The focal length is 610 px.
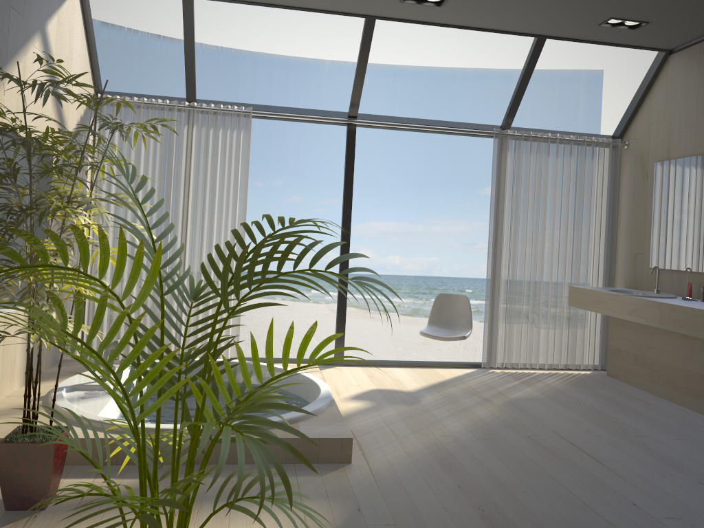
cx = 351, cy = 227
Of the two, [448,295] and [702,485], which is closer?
[702,485]

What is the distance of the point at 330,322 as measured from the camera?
50.8ft

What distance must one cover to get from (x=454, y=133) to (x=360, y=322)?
1072 centimetres

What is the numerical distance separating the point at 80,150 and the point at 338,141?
522 inches

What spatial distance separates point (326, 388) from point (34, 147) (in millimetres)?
2157

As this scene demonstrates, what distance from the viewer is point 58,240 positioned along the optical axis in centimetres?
114

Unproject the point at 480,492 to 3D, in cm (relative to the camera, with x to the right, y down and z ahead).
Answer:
(57, 118, 271)

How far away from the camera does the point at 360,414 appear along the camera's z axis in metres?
3.79

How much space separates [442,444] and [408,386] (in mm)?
1246

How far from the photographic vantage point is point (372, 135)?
15588 mm

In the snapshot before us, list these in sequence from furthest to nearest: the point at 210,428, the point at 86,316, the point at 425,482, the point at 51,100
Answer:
the point at 86,316
the point at 51,100
the point at 425,482
the point at 210,428

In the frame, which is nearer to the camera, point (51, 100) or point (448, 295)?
point (51, 100)

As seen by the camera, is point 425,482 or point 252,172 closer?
point 425,482

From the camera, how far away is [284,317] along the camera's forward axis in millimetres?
15320

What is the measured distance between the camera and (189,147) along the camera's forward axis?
487 centimetres

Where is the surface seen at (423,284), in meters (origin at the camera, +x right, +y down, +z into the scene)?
(1.82, 1.45, 15.54)

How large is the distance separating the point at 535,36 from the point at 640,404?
9.44 feet

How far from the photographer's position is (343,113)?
17.1ft

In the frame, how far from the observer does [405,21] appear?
4587mm

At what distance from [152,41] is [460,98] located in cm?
761

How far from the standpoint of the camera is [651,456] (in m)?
3.31

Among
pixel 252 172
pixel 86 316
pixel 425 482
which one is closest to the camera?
pixel 425 482

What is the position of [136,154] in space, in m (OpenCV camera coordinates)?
(-1.71, -0.58, 4.82)
